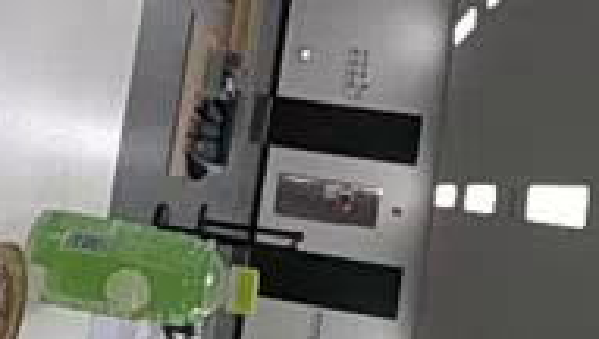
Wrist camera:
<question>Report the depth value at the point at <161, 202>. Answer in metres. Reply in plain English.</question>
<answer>From the viewpoint of this photo, the point at <161, 202> is 4.460 m away.</answer>
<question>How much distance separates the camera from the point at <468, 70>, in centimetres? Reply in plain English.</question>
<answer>From the viewpoint of this photo, the point at <468, 70> is 949.1 cm away.</answer>
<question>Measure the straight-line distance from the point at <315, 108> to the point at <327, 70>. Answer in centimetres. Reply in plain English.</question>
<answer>The point at <327, 70> lies at a distance from the point at <315, 108> of about 64.8 cm.</answer>
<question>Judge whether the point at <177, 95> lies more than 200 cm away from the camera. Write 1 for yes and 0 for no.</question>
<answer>1</answer>
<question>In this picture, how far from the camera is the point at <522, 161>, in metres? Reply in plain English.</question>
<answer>The point at <522, 161> appears at a camera distance of 6.437 m.</answer>
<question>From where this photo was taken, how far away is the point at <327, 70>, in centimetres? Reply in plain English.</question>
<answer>The z-distance from the camera to the point at <327, 70> is 1100.0 cm.</answer>
